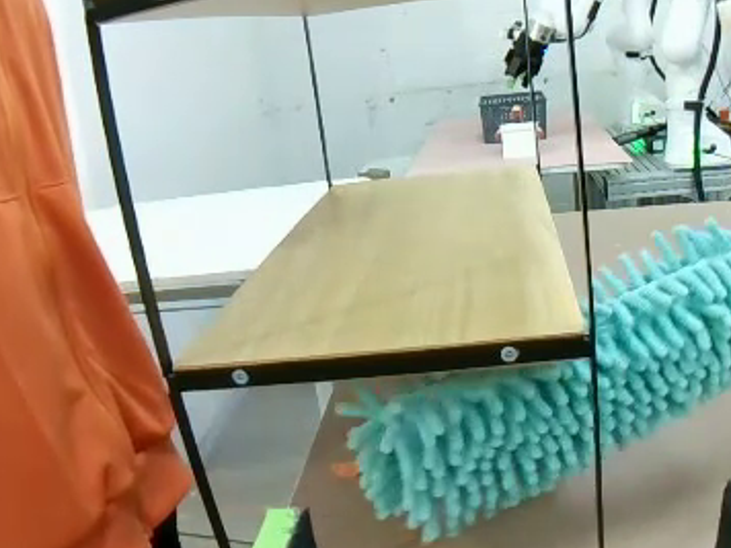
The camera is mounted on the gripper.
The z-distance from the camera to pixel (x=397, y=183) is 0.688 meters.
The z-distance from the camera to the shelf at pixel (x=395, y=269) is 0.444 meters.
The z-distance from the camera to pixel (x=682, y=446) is 0.486 meters.
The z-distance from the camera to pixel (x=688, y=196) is 1.940 meters.
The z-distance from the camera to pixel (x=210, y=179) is 2.872 meters.
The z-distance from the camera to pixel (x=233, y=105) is 3.193 meters.
